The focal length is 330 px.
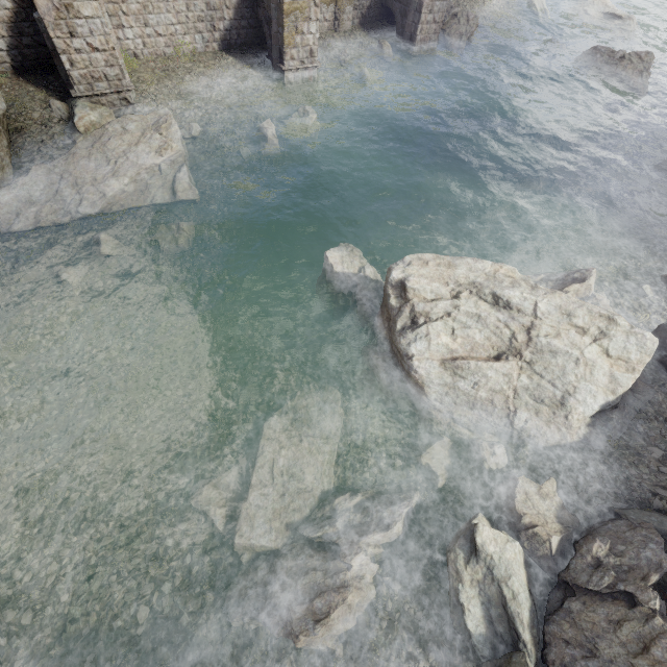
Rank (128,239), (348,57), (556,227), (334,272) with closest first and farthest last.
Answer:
(334,272)
(128,239)
(556,227)
(348,57)

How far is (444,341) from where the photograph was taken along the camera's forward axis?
8.59m

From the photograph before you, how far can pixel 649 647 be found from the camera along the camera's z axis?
5453mm

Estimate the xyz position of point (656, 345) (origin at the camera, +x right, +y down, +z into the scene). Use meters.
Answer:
(8.12, 0.30, 8.39)

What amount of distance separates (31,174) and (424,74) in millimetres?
21665

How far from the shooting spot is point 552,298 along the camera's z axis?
8.34 metres

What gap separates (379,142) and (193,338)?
46.2 feet

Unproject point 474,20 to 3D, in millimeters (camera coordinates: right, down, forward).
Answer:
(9269, -20557, 21891)

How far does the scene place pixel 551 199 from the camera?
1616cm

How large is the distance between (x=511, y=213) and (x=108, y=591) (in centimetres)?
1913

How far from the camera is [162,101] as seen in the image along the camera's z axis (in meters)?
15.9

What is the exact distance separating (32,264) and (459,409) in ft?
48.1

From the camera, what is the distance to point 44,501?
26.9 feet

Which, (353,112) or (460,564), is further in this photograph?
(353,112)

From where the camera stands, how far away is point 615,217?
1470 cm

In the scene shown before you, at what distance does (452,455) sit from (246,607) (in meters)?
5.98

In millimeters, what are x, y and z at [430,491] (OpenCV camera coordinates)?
(2490, 4035, 8523)

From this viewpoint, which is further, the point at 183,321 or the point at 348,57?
the point at 348,57

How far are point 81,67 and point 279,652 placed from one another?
20.6 m

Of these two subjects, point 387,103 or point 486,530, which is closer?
point 486,530

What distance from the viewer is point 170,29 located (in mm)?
16422

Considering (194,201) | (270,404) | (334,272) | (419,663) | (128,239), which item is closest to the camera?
(419,663)

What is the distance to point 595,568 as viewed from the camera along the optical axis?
6508 mm
